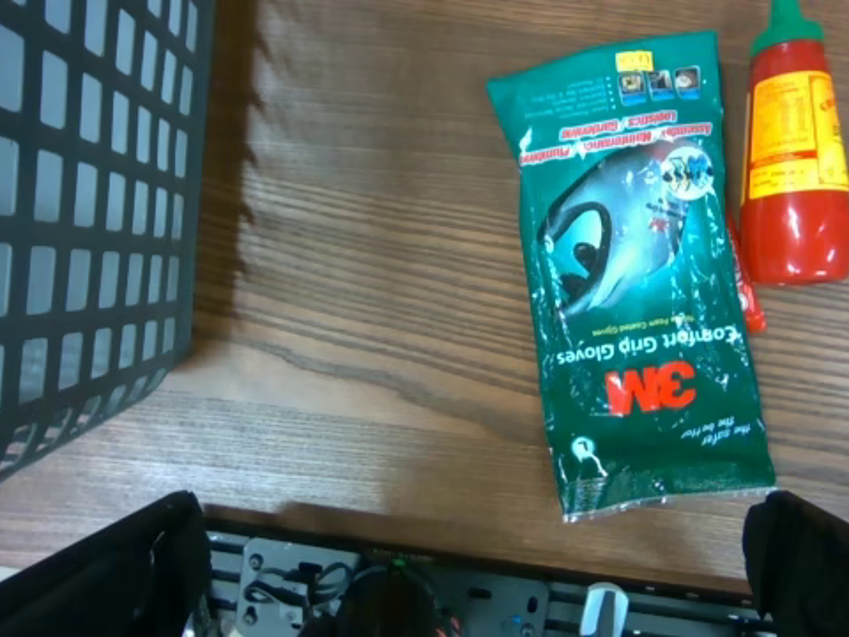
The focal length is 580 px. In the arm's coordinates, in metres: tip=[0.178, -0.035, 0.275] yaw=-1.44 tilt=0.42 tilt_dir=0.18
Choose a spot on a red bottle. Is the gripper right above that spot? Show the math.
Red bottle: at (796, 209)
Spot straight below the gripper: (493, 352)
Gap right in the picture ≈ 0.171 m
Gap up in the picture ≈ 0.089 m
Picture right, in the arm's axes = (cos(yaw), sin(yaw)) = (cos(-1.44), sin(-1.44)) = (0.130, -0.991)
Picture up, in the arm's axes = (-sin(yaw), cos(yaw)) = (0.991, 0.130)
Move = gap right × picture right + gap up × picture up = 0.171 × (0.130, -0.991) + 0.089 × (0.991, 0.130) = (0.110, -0.158) m
Goal = tip + move = (0.178, -0.035) + (0.110, -0.158) = (0.288, -0.193) m
Distance to move = √(0.110² + (-0.158)²) = 0.193 m
Lined up (within 0.02 m)? 0.193 ≥ 0.02, so no
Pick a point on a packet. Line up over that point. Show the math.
Packet: at (612, 114)
Spot straight below the gripper: (493, 352)
Gap right in the picture ≈ 0.069 m
Gap up in the picture ≈ 0.147 m
Picture right, in the arm's axes = (cos(yaw), sin(yaw)) = (cos(-1.44), sin(-1.44)) = (0.130, -0.991)
Picture up, in the arm's axes = (-sin(yaw), cos(yaw)) = (0.991, 0.130)
Move = gap right × picture right + gap up × picture up = 0.069 × (0.130, -0.991) + 0.147 × (0.991, 0.130) = (0.155, -0.049) m
Goal = tip + move = (0.178, -0.035) + (0.155, -0.049) = (0.333, -0.084) m
Distance to move = √(0.155² + (-0.049)²) = 0.163 m
Lined up before moving (within 0.02 m)? 0.163 ≥ 0.02, so no
